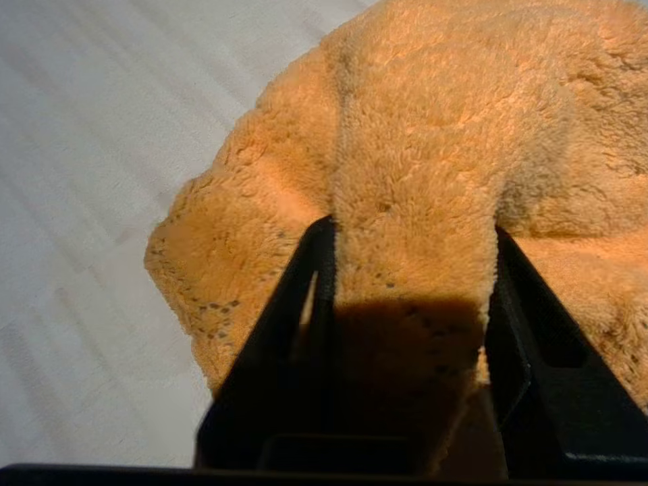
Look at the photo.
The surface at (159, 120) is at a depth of 17 cm.
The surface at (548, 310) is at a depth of 7 cm.
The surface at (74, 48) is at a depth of 18 cm.
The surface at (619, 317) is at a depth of 10 cm.
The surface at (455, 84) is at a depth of 9 cm.
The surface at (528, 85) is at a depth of 9 cm.
